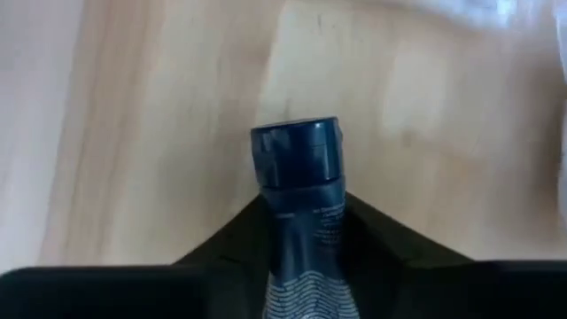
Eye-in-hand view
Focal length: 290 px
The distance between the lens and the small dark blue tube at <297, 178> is 8 cm.
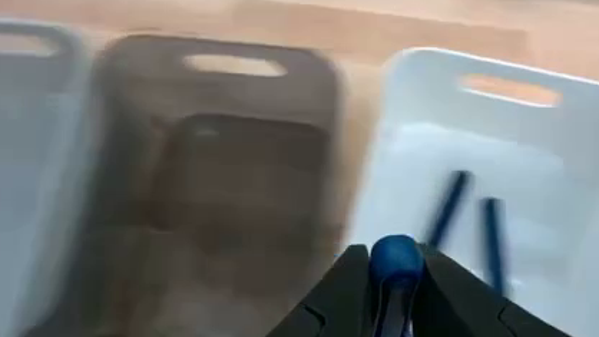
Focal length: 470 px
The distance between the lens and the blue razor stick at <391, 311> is 9 cm.
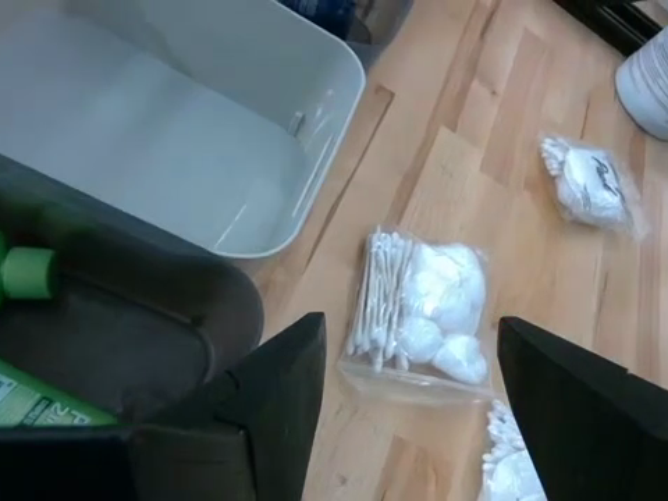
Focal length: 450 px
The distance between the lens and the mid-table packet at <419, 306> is 27 cm.
